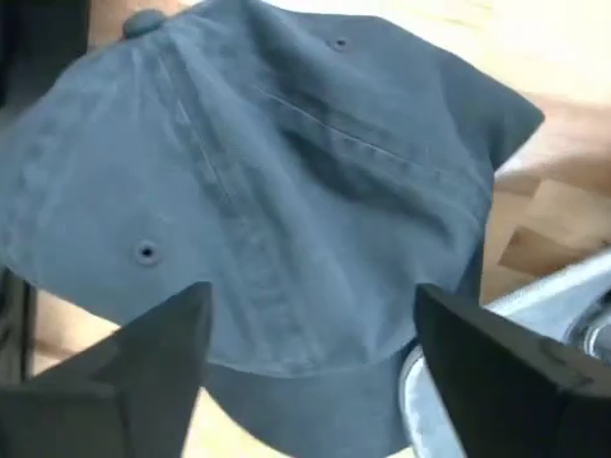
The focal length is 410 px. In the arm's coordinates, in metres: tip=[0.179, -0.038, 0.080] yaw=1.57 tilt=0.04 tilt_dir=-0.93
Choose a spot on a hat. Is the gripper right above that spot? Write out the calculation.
Hat: pixel (259, 153)
Spot straight below the gripper: (315, 249)
Gap right in the picture ≈ -0.020 m
Gap up in the picture ≈ 0.032 m
Picture right, in the arm's axes = (cos(yaw), sin(yaw)) = (cos(1.57), sin(1.57)) = (0.001, 1.000)
Picture up, in the arm's axes = (-sin(yaw), cos(yaw)) = (-1.000, 0.001)
Move = gap right · picture right + gap up · picture up = -0.020 · (0.001, 1.000) + 0.032 · (-1.000, 0.001) = (-0.032, -0.020) m
New position = tip + move = (0.179, -0.038) + (-0.032, -0.020) = (0.147, -0.058) m
Distance to move = √((-0.032)² + (-0.020)²) = 0.038 m
Lined up (within 0.02 m)? 0.038 ≥ 0.02, so no
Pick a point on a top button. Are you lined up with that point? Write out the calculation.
Top button: pixel (145, 20)
Spot straight below the gripper: (315, 249)
Gap right in the picture ≈ -0.060 m
Gap up in the picture ≈ 0.075 m
Picture right, in the arm's axes = (cos(yaw), sin(yaw)) = (cos(1.57), sin(1.57)) = (0.001, 1.000)
Picture up, in the arm's axes = (-sin(yaw), cos(yaw)) = (-1.000, 0.001)
Move = gap right · picture right + gap up · picture up = -0.060 · (0.001, 1.000) + 0.075 · (-1.000, 0.001) = (-0.075, -0.060) m
New position = tip + move = (0.179, -0.038) + (-0.075, -0.060) = (0.104, -0.098) m
Distance to move = √((-0.075)² + (-0.060)²) = 0.096 m
Lined up (within 0.02 m)? 0.096 ≥ 0.02, so no
